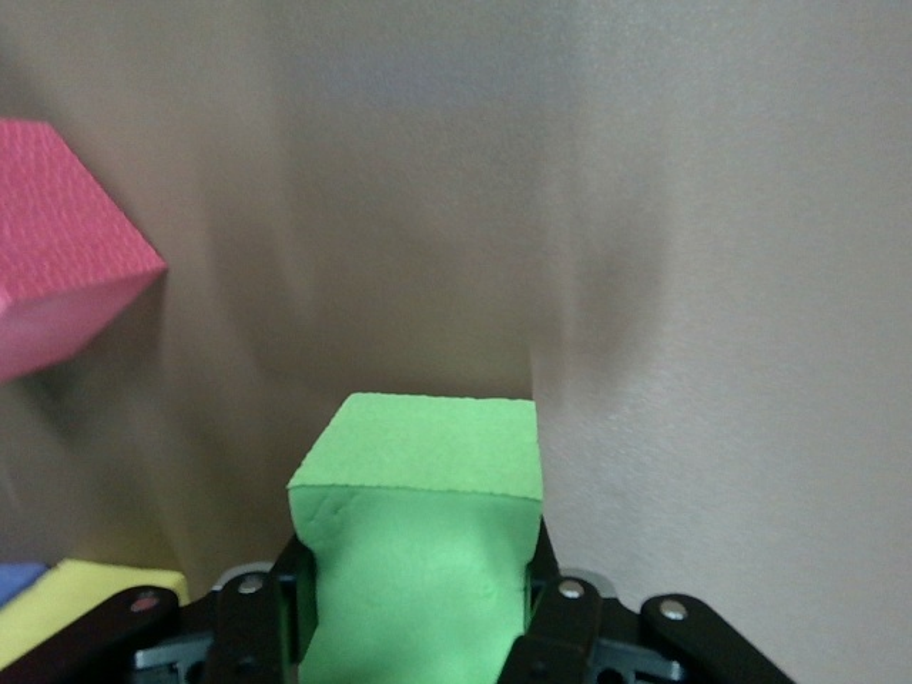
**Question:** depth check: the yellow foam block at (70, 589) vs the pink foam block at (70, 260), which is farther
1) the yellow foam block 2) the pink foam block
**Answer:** 1)

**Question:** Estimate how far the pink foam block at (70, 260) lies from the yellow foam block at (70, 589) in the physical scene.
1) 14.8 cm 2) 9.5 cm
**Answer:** 1)

